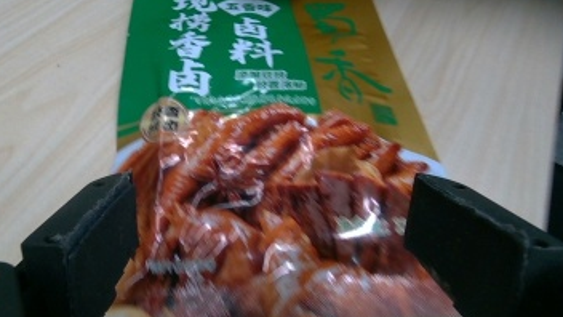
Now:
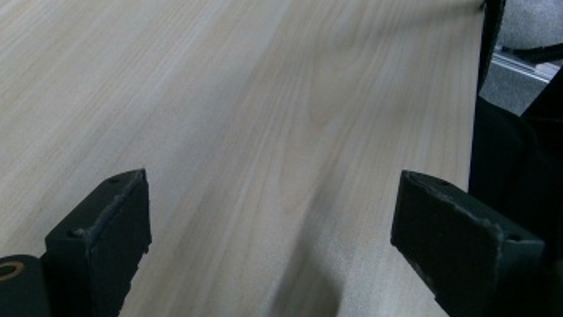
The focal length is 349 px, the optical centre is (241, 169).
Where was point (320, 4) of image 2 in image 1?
[408, 59]
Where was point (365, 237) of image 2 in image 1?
hidden
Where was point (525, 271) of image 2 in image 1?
on the gripper
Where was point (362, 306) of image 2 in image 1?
out of view
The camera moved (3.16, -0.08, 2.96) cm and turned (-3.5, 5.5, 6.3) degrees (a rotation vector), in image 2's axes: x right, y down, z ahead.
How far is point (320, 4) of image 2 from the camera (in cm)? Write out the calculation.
In image 1: (408, 59)
Lens distortion: small
Corrected for the turn = (408, 59) rotated by (3.5, -5.5, -6.3) degrees = (358, 24)
Disparity in x = 358 - 320 = 38 px
Pixels from centre = 358 - 241 = 117 px
Depth = (focal length · move right - pixels from centre · move ahead) / disparity = (349 · 3.16 - 117 · 2.96) / 38 = (1102.84 - 346.32) / 38 = 756.52 / 38 = 19.9 cm
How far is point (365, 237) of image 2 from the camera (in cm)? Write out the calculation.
In image 1: hidden, so can't triangulate
Estimated depth ≈ 13.2 cm
